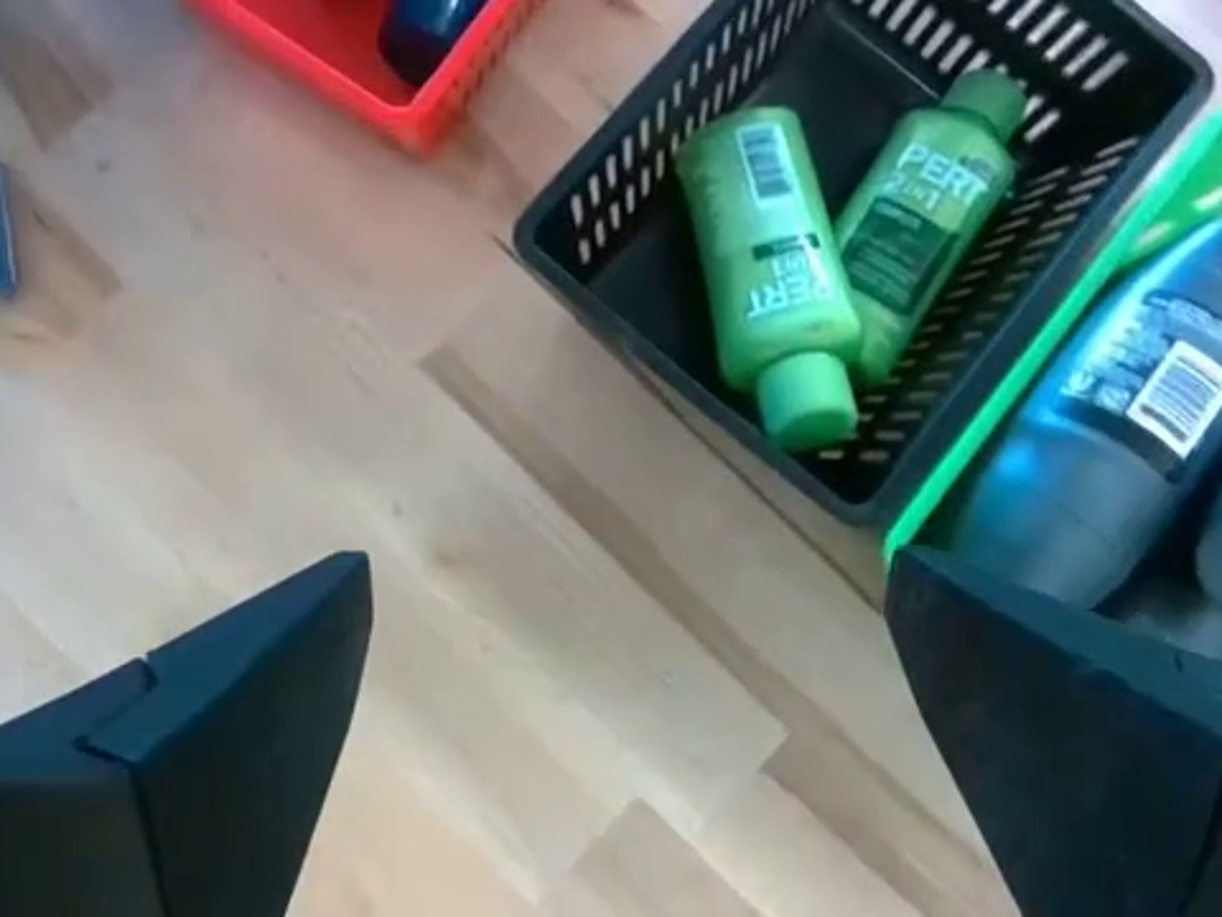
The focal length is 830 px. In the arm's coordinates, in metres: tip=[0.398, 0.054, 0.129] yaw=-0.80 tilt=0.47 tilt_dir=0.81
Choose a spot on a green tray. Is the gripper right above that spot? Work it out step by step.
Green tray: pixel (950, 469)
Going straight down, the gripper lands at: (616, 569)
Offset right in the picture ≈ 0.077 m
Offset up in the picture ≈ 0.025 m
Picture right, in the arm's axes = (cos(yaw), sin(yaw)) = (cos(-0.80), sin(-0.80)) = (0.697, -0.717)
Picture up, in the arm's axes = (-sin(yaw), cos(yaw)) = (0.717, 0.697)
Move = offset right × picture right + offset up × picture up = 0.077 × (0.697, -0.717) + 0.025 × (0.717, 0.697) = (0.072, -0.038) m
New position = tip + move = (0.398, 0.054) + (0.072, -0.038) = (0.470, 0.016) m
Distance to move = √(0.072² + (-0.038)²) = 0.081 m
Lined up (within 0.02 m)? 0.081 ≥ 0.02, so no
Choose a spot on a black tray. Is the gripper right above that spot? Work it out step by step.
Black tray: pixel (637, 243)
Going straight down, the gripper lands at: (616, 569)
Offset right in the picture ≈ 0.006 m
Offset up in the picture ≈ 0.098 m
Picture right, in the arm's axes = (cos(yaw), sin(yaw)) = (cos(-0.80), sin(-0.80)) = (0.697, -0.717)
Picture up, in the arm's axes = (-sin(yaw), cos(yaw)) = (0.717, 0.697)
Move = offset right × picture right + offset up × picture up = 0.006 × (0.697, -0.717) + 0.098 × (0.717, 0.697) = (0.074, 0.064) m
New position = tip + move = (0.398, 0.054) + (0.074, 0.064) = (0.472, 0.118) m
Distance to move = √(0.074² + 0.064²) = 0.098 m
Lined up (within 0.02 m)? 0.098 ≥ 0.02, so no
